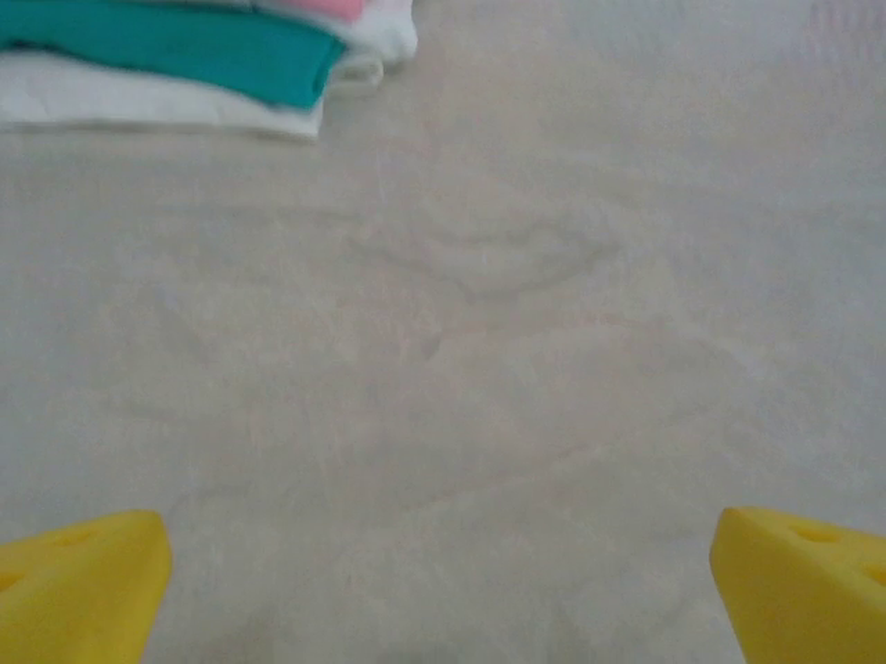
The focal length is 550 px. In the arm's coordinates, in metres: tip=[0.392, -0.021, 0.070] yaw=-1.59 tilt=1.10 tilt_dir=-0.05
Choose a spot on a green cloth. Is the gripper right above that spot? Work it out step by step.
Green cloth: pixel (263, 56)
Where the gripper would land: (424, 598)
Offset right in the picture ~ -0.068 m
Offset up in the picture ~ 0.189 m
Picture right, in the arm's axes = (cos(yaw), sin(yaw)) = (cos(-1.59), sin(-1.59)) = (-0.019, -1.000)
Picture up, in the arm's axes = (-sin(yaw), cos(yaw)) = (1.000, -0.019)
Move = offset right * picture right + offset up * picture up = -0.068 * (-0.019, -1.000) + 0.189 * (1.000, -0.019) = (0.190, 0.064) m
Target = tip + move = (0.392, -0.021) + (0.190, 0.064) = (0.582, 0.043) m
Distance to move = sqrt(0.190**2 + 0.064**2) = 0.200 m
Lined up (within 0.02 m)? 0.200 >= 0.02, so no
